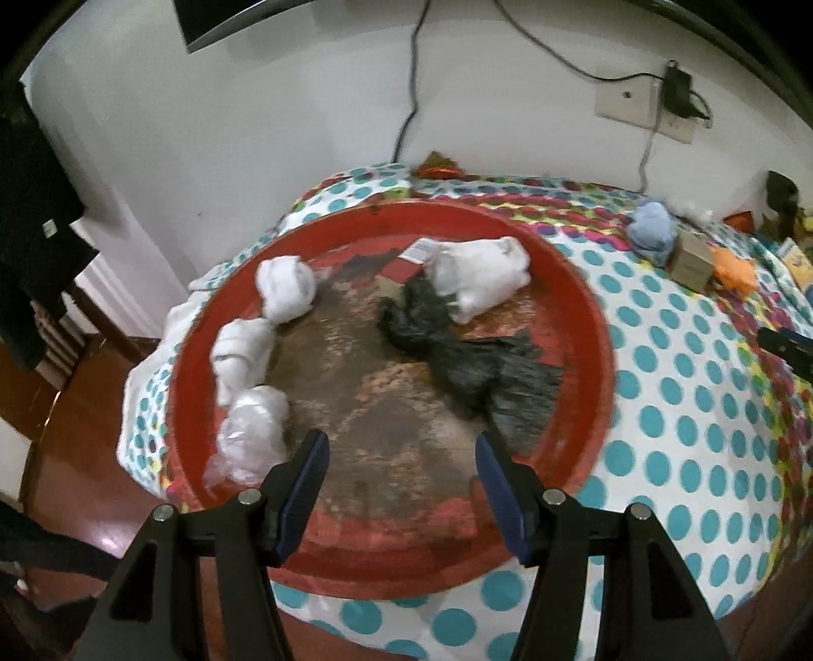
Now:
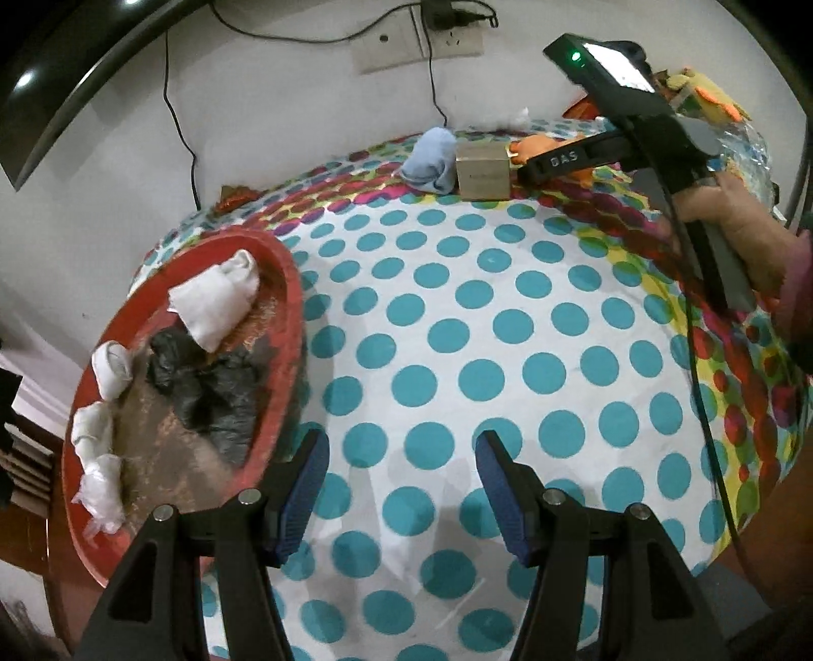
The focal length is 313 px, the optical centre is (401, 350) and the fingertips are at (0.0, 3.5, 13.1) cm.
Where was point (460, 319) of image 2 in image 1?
[677, 381]
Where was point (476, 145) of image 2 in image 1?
[689, 237]
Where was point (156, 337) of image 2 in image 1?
[414, 285]
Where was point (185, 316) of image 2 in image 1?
[459, 278]
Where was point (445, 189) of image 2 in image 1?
[661, 263]
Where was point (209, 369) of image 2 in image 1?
[479, 345]
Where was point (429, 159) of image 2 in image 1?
[662, 235]
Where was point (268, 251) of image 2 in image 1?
[545, 253]
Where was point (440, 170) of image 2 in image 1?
[665, 247]
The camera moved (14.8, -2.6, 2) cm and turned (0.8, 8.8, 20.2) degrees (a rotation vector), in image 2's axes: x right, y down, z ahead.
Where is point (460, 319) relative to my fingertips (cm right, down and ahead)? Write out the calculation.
In image 1: (677, 381)
Lens distortion: too large to triangulate
Depth: about 18.3 cm
Right of the camera: about 3.6 cm
Down from the camera: about -1.9 cm
From the fingertips = (right, down, depth) - fingertips = (3.6, -1.9, 18.3) - (0.0, 3.5, 13.1) = (3.6, -5.4, 5.2) cm
Between the fingers? no
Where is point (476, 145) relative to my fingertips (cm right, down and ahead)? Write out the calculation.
In image 1: (689, 237)
Lens distortion: too large to triangulate
Depth: about 22.2 cm
Right of the camera: about 6.5 cm
Down from the camera: about -17.8 cm
From the fingertips = (right, down, depth) - fingertips = (6.5, -17.8, 22.2) - (0.0, 3.5, 13.1) = (6.5, -21.3, 9.1) cm
Between the fingers? no
